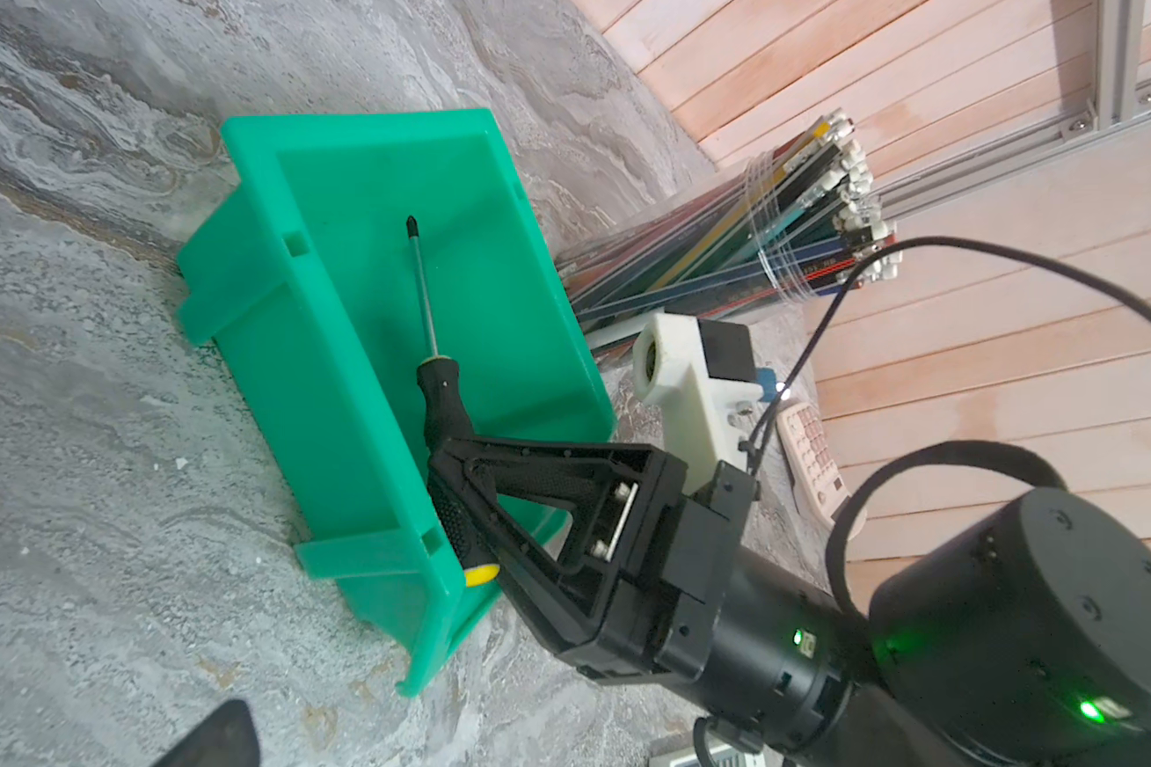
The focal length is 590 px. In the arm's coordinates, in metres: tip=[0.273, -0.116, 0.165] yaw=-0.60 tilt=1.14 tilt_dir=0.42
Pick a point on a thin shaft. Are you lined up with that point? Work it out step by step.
Thin shaft: at (423, 291)
Where the gripper would land if lowered straight down: (195, 691)
Error right in the image ≈ 0.051 m
Error up in the image ≈ 0.151 m
Image right, in the arm's axes = (cos(yaw), sin(yaw)) = (cos(-0.60), sin(-0.60)) = (0.825, -0.565)
Image up, in the arm's axes = (-sin(yaw), cos(yaw)) = (0.565, 0.825)
Move = error right * image right + error up * image up = 0.051 * (0.825, -0.565) + 0.151 * (0.565, 0.825) = (0.127, 0.096) m
New position = tip + move = (0.273, -0.116) + (0.127, 0.096) = (0.400, -0.020) m
Distance to move = sqrt(0.127^2 + 0.096^2) = 0.159 m
Lined up (within 0.02 m)? 0.159 >= 0.02, so no
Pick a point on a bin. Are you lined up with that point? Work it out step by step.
Bin: at (317, 357)
Where the gripper would land if lowered straight down: (195, 691)
Error right in the image ≈ -0.007 m (measured in the arm's xy plane; from this camera angle, the point appears right of the landing spot)
Error up in the image ≈ 0.087 m
Image right, in the arm's axes = (cos(yaw), sin(yaw)) = (cos(-0.60), sin(-0.60)) = (0.825, -0.565)
Image up, in the arm's axes = (-sin(yaw), cos(yaw)) = (0.565, 0.825)
Move = error right * image right + error up * image up = -0.007 * (0.825, -0.565) + 0.087 * (0.565, 0.825) = (0.043, 0.076) m
New position = tip + move = (0.273, -0.116) + (0.043, 0.076) = (0.316, -0.040) m
Distance to move = sqrt(0.043^2 + 0.076^2) = 0.087 m
Lined up (within 0.02 m)? 0.087 >= 0.02, so no
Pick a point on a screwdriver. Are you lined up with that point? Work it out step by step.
Screwdriver: at (440, 401)
Where the gripper would land if lowered straight down: (195, 691)
Error right in the image ≈ 0.044 m
Error up in the image ≈ 0.091 m
Image right, in the arm's axes = (cos(yaw), sin(yaw)) = (cos(-0.60), sin(-0.60)) = (0.825, -0.565)
Image up, in the arm's axes = (-sin(yaw), cos(yaw)) = (0.565, 0.825)
Move = error right * image right + error up * image up = 0.044 * (0.825, -0.565) + 0.091 * (0.565, 0.825) = (0.088, 0.050) m
New position = tip + move = (0.273, -0.116) + (0.088, 0.050) = (0.361, -0.066) m
Distance to move = sqrt(0.088^2 + 0.050^2) = 0.101 m
Lined up (within 0.02 m)? 0.101 >= 0.02, so no
